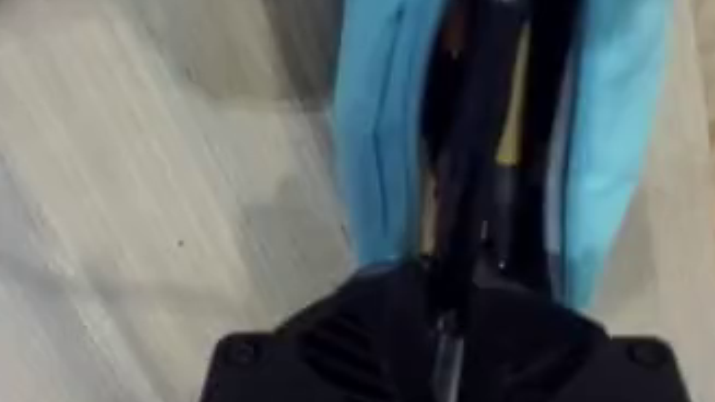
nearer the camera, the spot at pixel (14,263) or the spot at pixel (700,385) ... The spot at pixel (14,263)
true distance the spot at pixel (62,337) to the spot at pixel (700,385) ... 25.7 centimeters
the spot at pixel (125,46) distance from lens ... 25.7 centimeters
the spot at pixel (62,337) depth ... 29.5 centimeters
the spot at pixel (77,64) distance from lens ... 25.8 centimeters
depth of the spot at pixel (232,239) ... 28.5 centimeters
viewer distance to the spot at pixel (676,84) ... 27.6 centimeters
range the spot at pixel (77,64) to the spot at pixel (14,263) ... 7.4 centimeters
